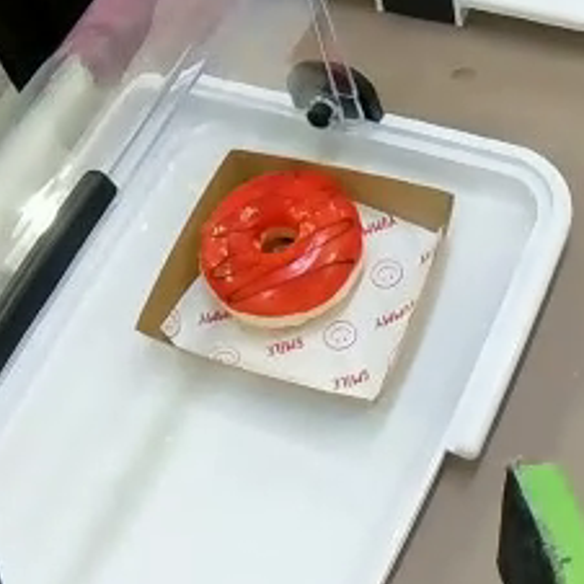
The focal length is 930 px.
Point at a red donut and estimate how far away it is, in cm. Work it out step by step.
Location: (282, 244)
Endpoints: (215, 290), (353, 204)
Span in pixels = sqrt((353 - 215)**2 + (290 - 204)**2) = 163 px
Actual span ~ 8.9 cm
Distance from the camera = focal length * actual span / span in pixels = 930 * 8.9 / 163 = 50.8 cm
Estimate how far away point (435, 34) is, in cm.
61.4
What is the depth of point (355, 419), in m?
0.470
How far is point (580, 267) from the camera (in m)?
0.491
